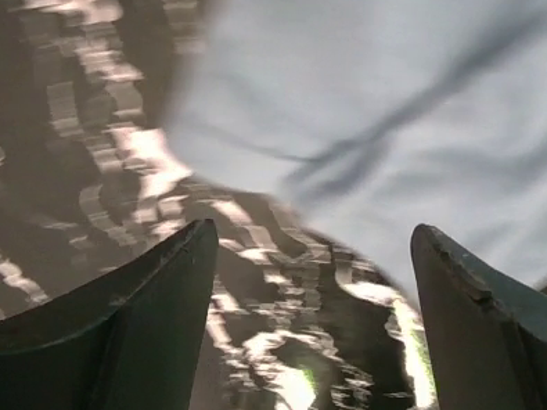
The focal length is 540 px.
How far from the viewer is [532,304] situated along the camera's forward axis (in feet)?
0.286

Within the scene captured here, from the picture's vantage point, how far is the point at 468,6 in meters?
0.209

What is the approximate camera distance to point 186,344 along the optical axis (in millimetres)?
125

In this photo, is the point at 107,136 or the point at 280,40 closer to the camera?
the point at 280,40

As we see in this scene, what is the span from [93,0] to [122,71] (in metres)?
0.033

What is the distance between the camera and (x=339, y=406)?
1.225ft

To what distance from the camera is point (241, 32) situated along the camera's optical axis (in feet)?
0.751

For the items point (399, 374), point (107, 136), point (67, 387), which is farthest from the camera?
point (399, 374)

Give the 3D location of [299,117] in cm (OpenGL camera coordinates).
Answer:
(1.2, 4.1, -24.9)

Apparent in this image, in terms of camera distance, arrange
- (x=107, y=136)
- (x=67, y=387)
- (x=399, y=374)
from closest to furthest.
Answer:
(x=67, y=387), (x=107, y=136), (x=399, y=374)

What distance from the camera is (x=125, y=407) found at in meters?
0.088

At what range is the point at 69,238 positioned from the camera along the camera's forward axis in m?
0.313

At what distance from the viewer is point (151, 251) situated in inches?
4.63

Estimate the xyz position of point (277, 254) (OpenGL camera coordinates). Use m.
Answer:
(0.003, -0.027, -0.300)

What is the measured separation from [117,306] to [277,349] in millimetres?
271

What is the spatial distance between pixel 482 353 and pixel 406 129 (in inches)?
6.71

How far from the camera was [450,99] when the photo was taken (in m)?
0.233

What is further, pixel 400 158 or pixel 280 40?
pixel 400 158

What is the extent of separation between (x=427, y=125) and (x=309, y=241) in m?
0.091

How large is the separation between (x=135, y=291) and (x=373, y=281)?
0.738ft

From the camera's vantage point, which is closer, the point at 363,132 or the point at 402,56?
the point at 402,56

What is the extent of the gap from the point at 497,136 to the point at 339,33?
0.088 metres

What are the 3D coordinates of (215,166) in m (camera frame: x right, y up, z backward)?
(-0.028, 0.019, -0.272)
